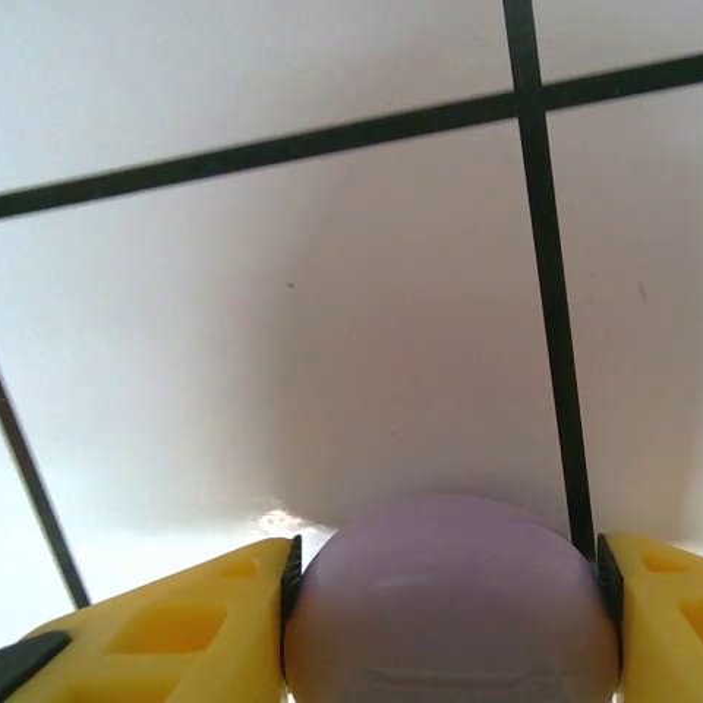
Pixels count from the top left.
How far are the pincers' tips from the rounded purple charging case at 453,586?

Roughly 1.6 cm.

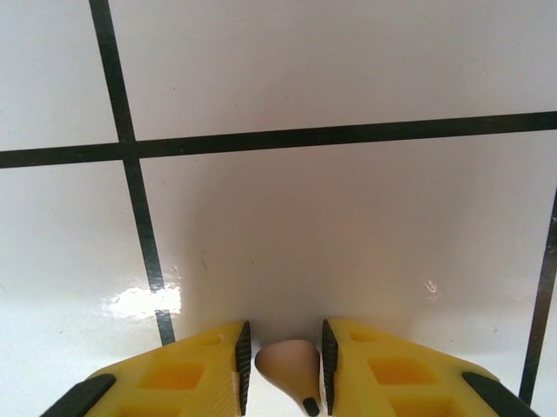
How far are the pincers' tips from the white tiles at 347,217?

Roughly 3.8 cm.

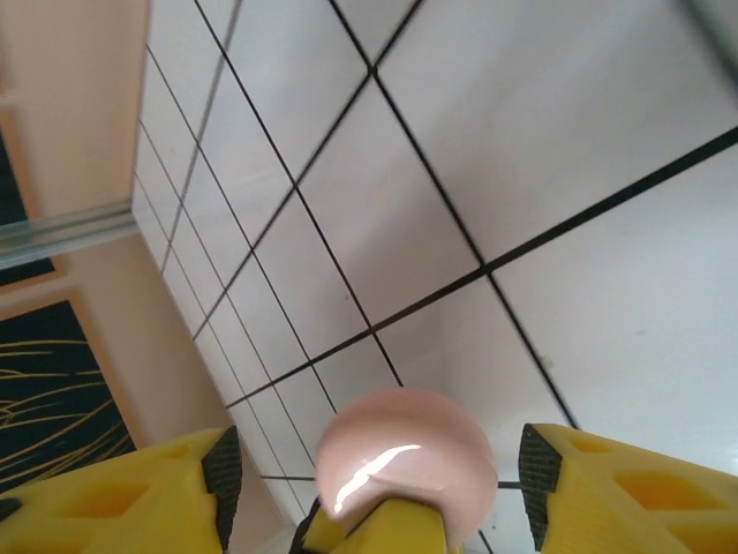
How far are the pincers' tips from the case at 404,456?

Roughly 2.2 cm.

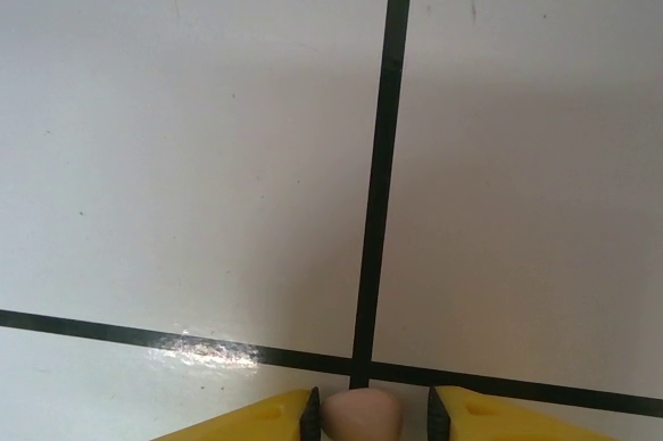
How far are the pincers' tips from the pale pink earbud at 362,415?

Roughly 0.3 cm.

